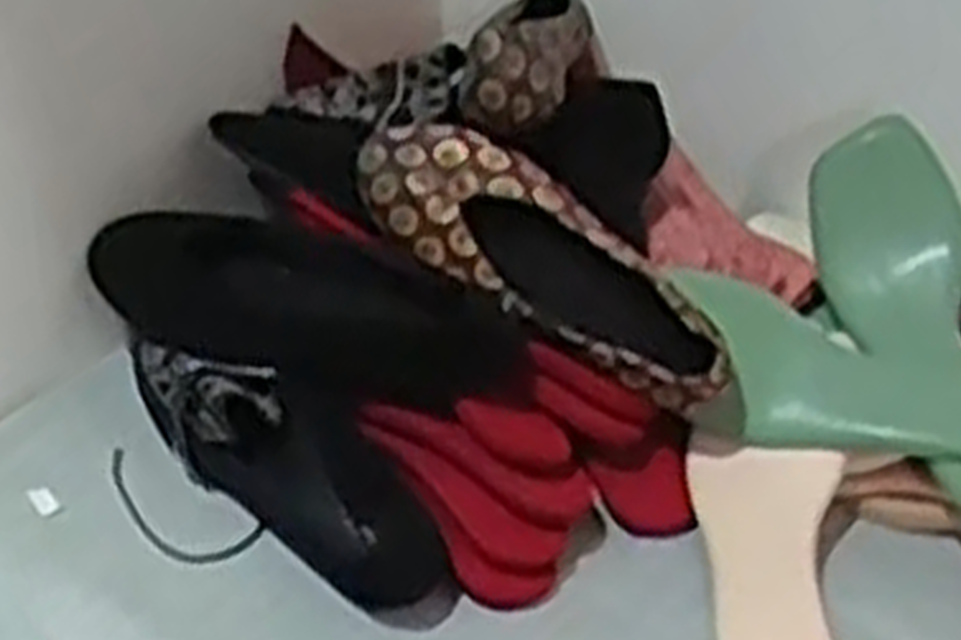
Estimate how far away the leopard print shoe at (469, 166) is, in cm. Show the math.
Edge pixels: (362, 144), (728, 364)
Physical span across the view ≈ 22.6 cm
Apparent span = √((728 − 362)² + (364 − 144)²) = 427 px
Focal length ≈ 1720 px
Depth = focal length × physical span / apparent span = 1720 × 22.6 / 427 = 91.0 cm
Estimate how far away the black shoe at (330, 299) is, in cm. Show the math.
Edge pixels: (87, 251), (523, 352)
Physical span across the view ≈ 24.4 cm
Apparent span = √((523 − 87)² + (352 − 251)²) = 448 px
Depth = focal length × physical span / apparent span = 1720 × 24.4 / 448 = 93.7 cm
